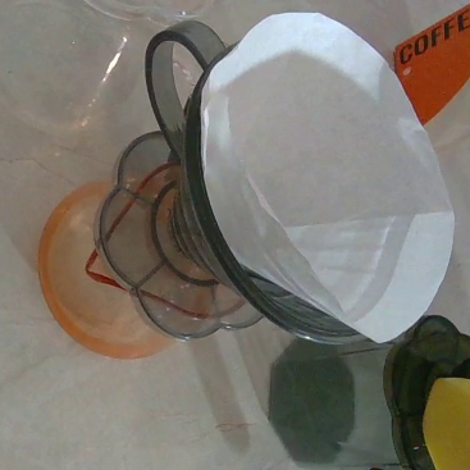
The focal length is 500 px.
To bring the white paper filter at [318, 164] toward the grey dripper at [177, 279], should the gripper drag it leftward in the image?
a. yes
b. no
a. yes
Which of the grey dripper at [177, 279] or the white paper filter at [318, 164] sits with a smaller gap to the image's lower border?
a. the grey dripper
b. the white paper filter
a. the grey dripper
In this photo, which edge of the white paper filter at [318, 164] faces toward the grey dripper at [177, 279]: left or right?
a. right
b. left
b. left
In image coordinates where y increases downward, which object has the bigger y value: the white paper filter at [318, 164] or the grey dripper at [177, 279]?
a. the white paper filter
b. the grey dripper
b. the grey dripper
